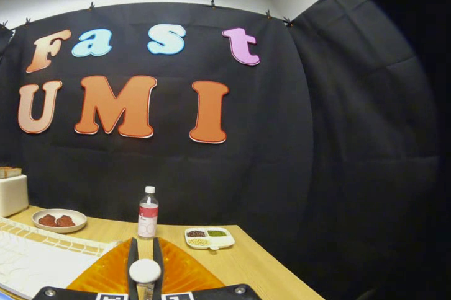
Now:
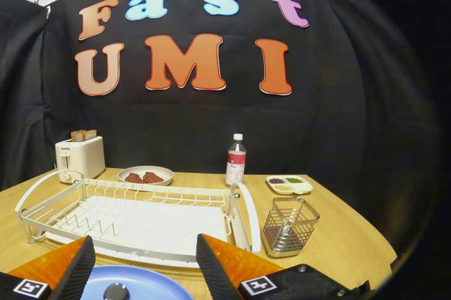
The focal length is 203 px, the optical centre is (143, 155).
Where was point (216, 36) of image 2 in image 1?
[151, 78]
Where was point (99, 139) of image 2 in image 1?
[23, 177]
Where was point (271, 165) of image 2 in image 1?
[197, 216]
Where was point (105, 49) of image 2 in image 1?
[45, 86]
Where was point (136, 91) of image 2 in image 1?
[67, 133]
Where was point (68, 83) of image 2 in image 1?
[10, 116]
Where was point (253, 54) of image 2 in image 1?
[188, 98]
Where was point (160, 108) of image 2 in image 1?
[86, 153]
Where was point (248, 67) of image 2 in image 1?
[180, 113]
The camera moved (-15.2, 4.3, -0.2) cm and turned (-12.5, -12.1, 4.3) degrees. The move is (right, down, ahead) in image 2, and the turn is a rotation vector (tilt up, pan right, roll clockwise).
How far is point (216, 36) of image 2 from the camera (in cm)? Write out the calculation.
In image 1: (151, 78)
Lens distortion: too large to triangulate
Estimated depth ≈ 70.1 cm
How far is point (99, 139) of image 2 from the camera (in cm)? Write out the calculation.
In image 1: (23, 177)
Lens distortion: too large to triangulate
Estimated depth ≈ 81.0 cm
